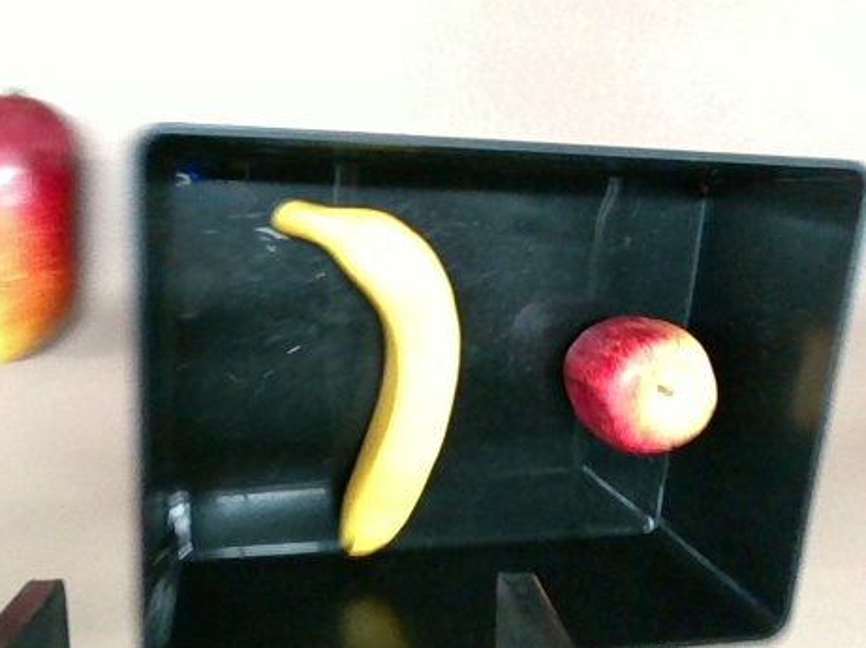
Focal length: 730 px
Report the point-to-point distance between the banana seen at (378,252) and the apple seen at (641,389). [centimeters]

14.6

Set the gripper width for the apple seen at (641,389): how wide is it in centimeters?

7.3

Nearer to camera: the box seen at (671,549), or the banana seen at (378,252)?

banana

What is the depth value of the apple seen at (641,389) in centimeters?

35.8

